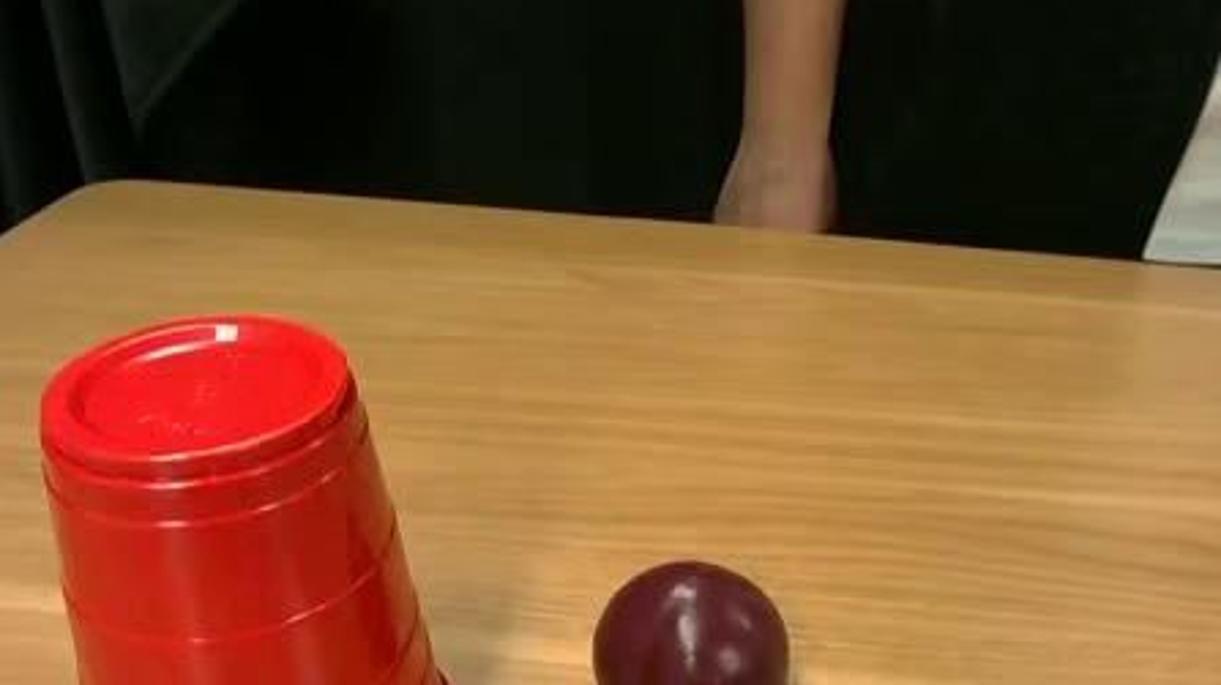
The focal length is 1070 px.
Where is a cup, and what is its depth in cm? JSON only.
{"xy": [255, 659], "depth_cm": 22.3}
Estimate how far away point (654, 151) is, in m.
0.64
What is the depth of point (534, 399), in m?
0.44
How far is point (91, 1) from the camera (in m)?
0.59
